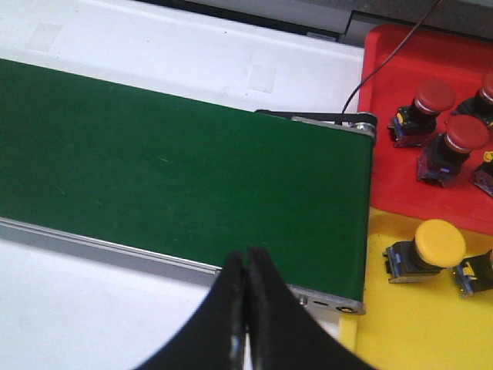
From where the picture was taken, the red tray seen at (393,186) is about 40 cm away.
Between the yellow tray seen at (400,324) and the yellow button seen at (438,243), the distance is 9 cm.
To grasp the yellow button, the gripper must open about 4 cm.
The z-distance from the camera to the yellow button is 29 cm.
